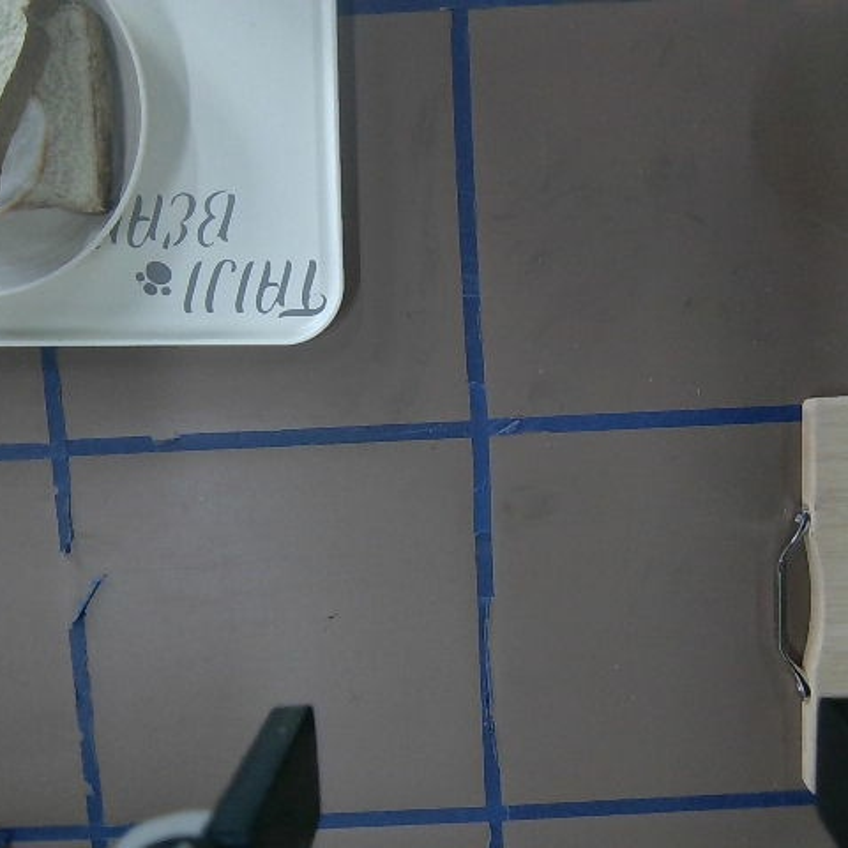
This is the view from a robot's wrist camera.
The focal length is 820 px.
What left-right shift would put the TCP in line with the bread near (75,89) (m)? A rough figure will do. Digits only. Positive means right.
-0.24
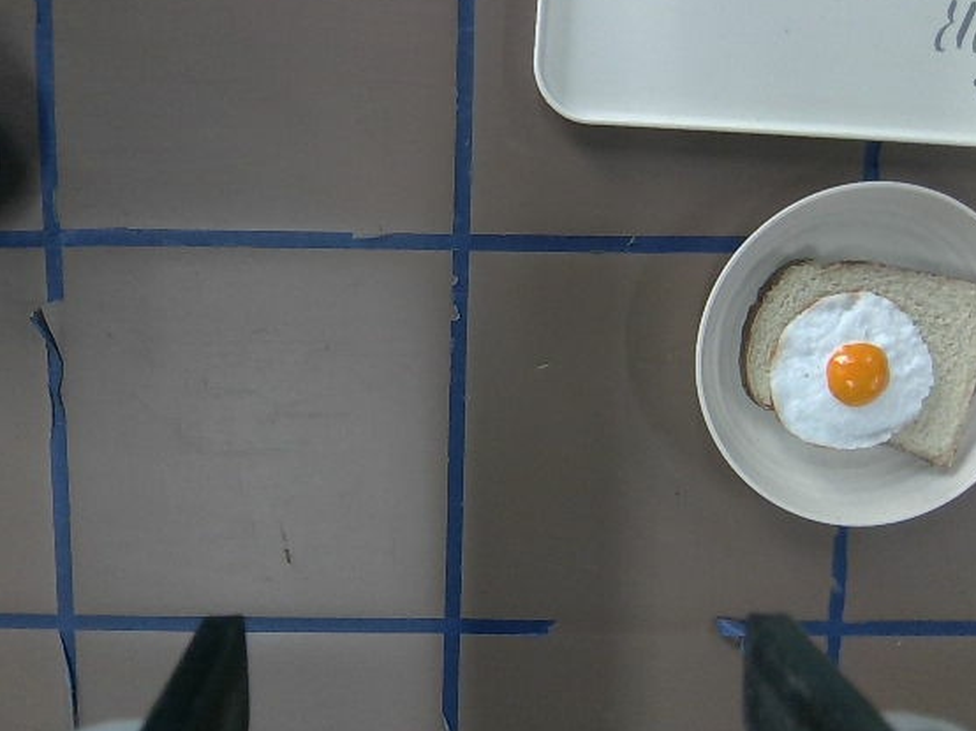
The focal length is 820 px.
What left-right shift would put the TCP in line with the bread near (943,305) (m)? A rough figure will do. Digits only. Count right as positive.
0.29
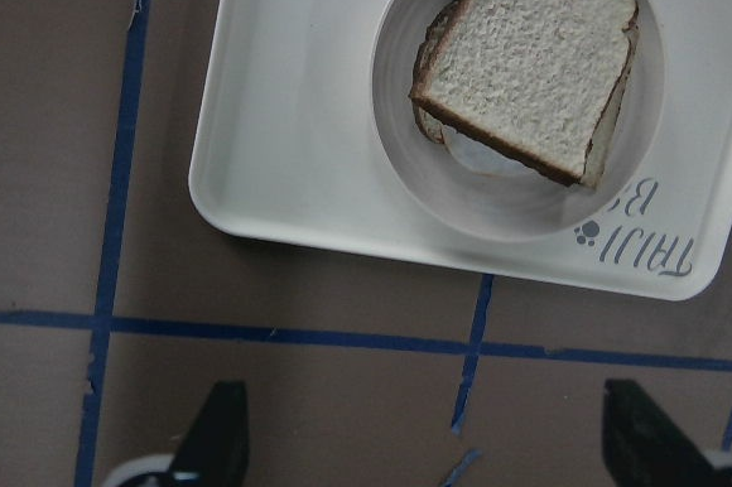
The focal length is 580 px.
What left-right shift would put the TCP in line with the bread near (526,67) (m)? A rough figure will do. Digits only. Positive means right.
0.08
